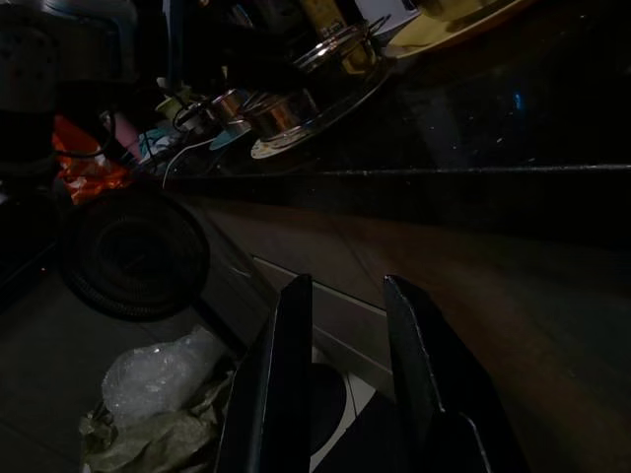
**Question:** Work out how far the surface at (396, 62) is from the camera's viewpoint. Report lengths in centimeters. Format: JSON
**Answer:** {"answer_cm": 40.6}

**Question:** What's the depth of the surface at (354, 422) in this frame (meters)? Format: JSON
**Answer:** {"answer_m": 1.074}

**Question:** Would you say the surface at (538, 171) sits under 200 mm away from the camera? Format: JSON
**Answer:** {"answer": true}

